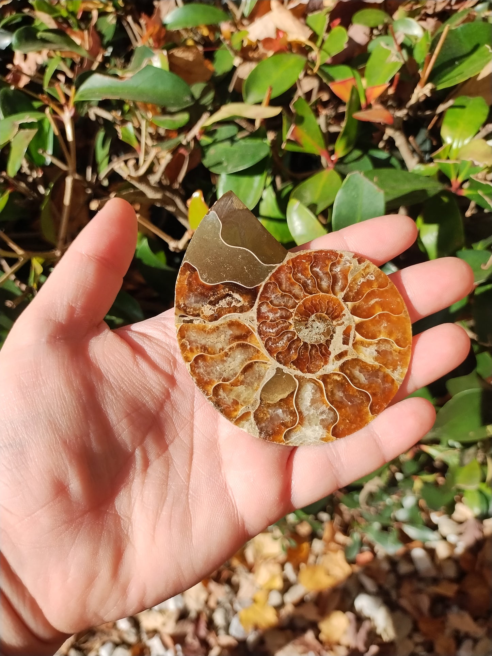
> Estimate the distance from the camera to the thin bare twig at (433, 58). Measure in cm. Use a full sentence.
The camera is separated from the thin bare twig at (433, 58) by 28.0 centimetres.
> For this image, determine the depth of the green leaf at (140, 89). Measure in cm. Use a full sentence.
The green leaf at (140, 89) has a depth from the camera of 28.2 centimetres.
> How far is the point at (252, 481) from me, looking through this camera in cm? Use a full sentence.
The estimated depth of the point at (252, 481) from the camera is 29.5 centimetres.
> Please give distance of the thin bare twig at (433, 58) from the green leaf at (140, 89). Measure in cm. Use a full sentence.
The distance of the thin bare twig at (433, 58) from the green leaf at (140, 89) is about 12.1 centimetres.
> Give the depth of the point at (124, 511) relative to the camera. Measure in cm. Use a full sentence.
Looking through the camera, the point at (124, 511) is about 28.3 centimetres away.
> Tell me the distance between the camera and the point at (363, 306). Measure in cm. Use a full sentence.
In camera coordinates, the point at (363, 306) has a depth of 30.3 centimetres.
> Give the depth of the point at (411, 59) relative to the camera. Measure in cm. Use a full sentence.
From the lens, the point at (411, 59) is about 30.2 centimetres away.
